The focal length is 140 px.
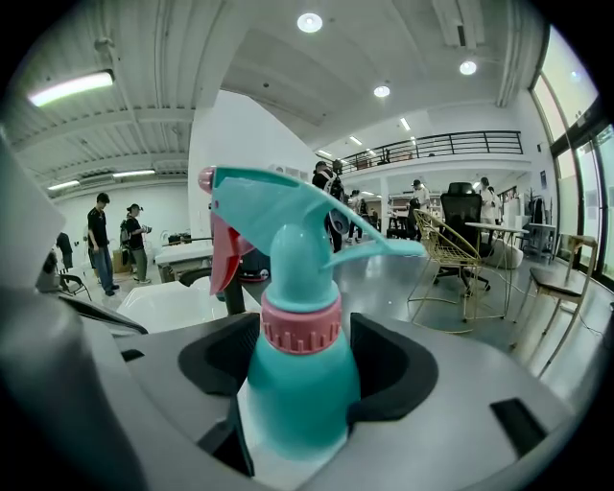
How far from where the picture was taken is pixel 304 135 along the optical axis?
498.6cm

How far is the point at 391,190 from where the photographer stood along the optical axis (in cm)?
441.9

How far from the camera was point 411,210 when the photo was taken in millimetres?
2514

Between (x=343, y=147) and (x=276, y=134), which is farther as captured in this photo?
(x=343, y=147)

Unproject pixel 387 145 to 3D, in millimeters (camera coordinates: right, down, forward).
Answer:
(2973, -3592, 4302)

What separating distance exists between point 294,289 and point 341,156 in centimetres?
730.0

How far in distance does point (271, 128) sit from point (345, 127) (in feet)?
11.683

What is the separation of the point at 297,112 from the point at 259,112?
2.862 metres

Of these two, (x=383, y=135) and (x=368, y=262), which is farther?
(x=383, y=135)

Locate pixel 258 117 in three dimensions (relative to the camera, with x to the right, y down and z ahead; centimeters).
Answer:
(-101.2, -268.7, 243.2)

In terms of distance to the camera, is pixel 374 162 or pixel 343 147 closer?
pixel 374 162

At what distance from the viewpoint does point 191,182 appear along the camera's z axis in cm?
142.8

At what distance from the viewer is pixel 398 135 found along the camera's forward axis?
387.3 cm

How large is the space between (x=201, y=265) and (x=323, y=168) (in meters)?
2.017

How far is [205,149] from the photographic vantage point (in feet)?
4.677

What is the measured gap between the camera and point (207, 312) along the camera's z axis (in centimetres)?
29.4

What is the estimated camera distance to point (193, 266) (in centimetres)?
104.2
